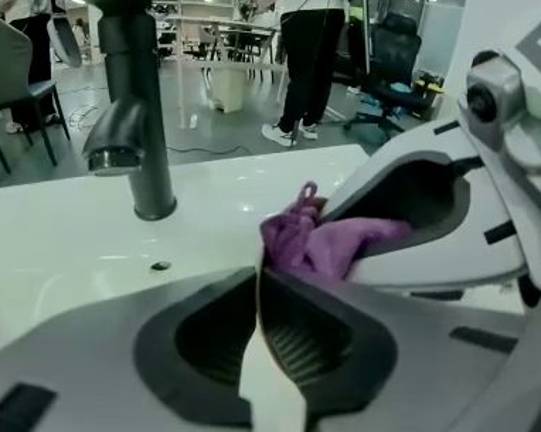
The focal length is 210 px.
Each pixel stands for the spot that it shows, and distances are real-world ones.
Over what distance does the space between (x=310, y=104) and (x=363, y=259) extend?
4.439 feet

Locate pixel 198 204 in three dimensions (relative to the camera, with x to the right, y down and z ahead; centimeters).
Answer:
(-7.6, -1.0, 22.1)

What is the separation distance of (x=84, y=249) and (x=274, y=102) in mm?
2154

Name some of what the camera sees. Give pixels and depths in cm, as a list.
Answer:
- cloth (319, 237): 10.6 cm

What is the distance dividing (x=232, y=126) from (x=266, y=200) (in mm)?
1370

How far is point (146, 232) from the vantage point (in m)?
0.188

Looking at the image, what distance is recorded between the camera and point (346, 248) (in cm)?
10.0

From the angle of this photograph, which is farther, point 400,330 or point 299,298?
point 299,298

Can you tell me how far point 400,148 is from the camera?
0.361ft

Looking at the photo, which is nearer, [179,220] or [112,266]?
[112,266]

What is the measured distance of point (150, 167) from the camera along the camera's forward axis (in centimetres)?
16.1

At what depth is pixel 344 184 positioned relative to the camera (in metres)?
0.131

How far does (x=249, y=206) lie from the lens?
23.4 cm

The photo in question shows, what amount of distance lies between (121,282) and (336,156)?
1.065 feet

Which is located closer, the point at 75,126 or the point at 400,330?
the point at 400,330

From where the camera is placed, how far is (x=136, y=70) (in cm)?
10.2

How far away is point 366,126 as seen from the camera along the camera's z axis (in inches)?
74.92

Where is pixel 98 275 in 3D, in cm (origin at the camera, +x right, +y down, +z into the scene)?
(-14.1, 5.7, 15.1)
